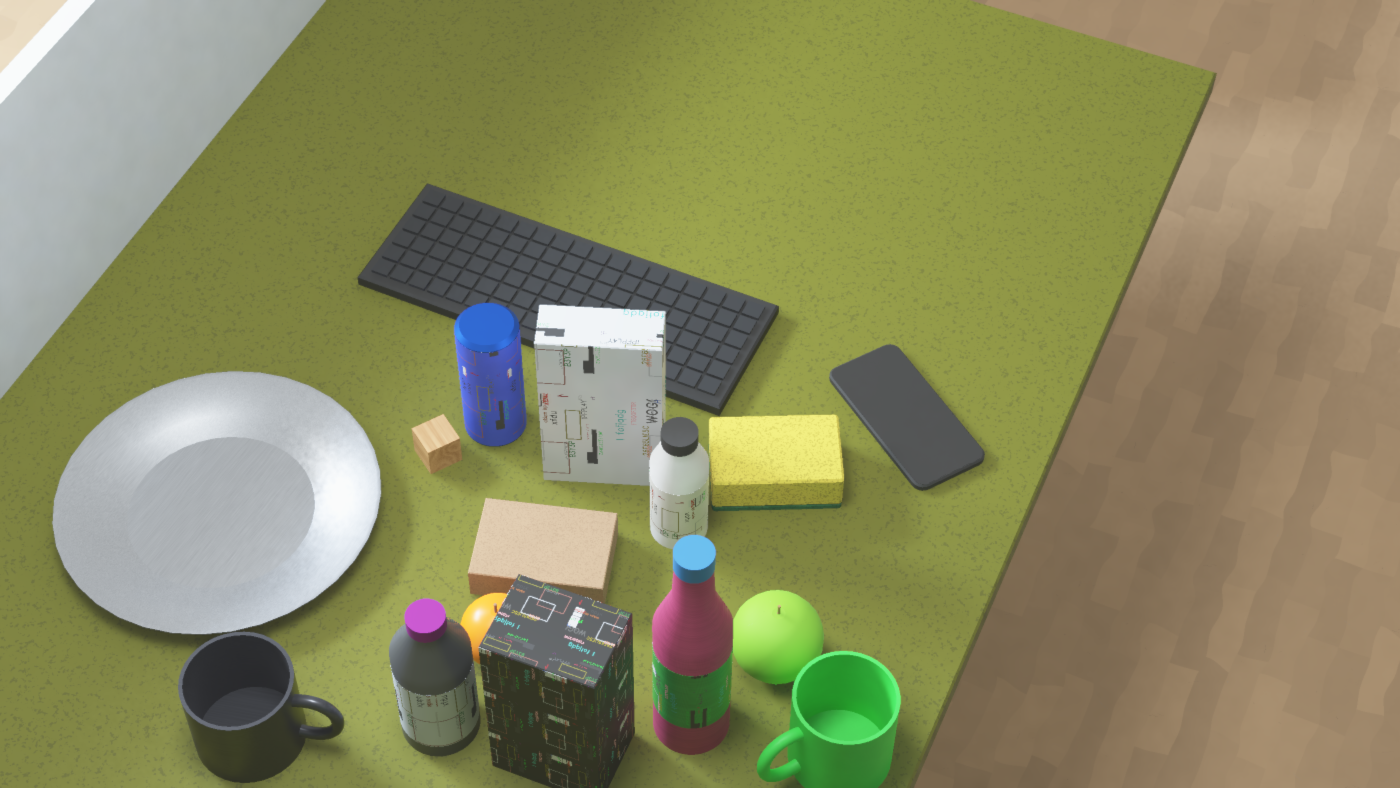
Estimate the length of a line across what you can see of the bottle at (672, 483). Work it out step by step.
Real size: about 4.6 cm
Opposite edges: (650, 483), (708, 483)
Size in the image = 708 - 650 = 58 px
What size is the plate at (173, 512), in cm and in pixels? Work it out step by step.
Real size: about 26.7 cm
Opposite edges: (56, 542), (377, 462)
Size in the image = sqrt((377 - 56)^2 + (542 - 462)^2) = 331 px
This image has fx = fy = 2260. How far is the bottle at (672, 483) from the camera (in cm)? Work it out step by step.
Depth = focal length * real size / size in the image = 2260 * 4.6 / 58 = 179.2 cm
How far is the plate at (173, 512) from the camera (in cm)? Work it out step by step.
Depth = focal length * real size / size in the image = 2260 * 26.7 / 331 = 182.3 cm
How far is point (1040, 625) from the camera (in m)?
2.561
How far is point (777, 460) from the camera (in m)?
1.874
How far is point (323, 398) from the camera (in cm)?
193.1
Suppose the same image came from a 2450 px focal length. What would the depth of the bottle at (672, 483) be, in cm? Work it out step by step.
Depth = focal length * real size / size in the image = 2450 * 4.6 / 58 = 194.3 cm
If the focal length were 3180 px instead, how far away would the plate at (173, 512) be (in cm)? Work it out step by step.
Depth = focal length * real size / size in the image = 3180 * 26.7 / 331 = 256.5 cm
